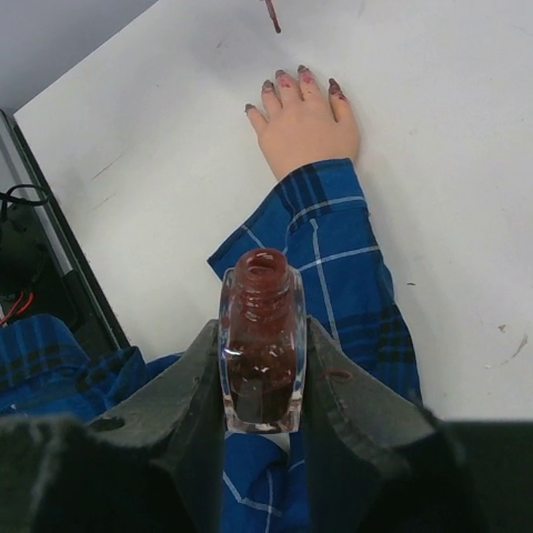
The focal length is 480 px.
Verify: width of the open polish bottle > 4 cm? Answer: No
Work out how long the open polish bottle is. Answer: ~4.8 cm
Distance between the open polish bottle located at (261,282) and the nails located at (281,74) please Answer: ~40.1 cm
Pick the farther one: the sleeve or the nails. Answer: The nails
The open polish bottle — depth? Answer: ~11.8 cm
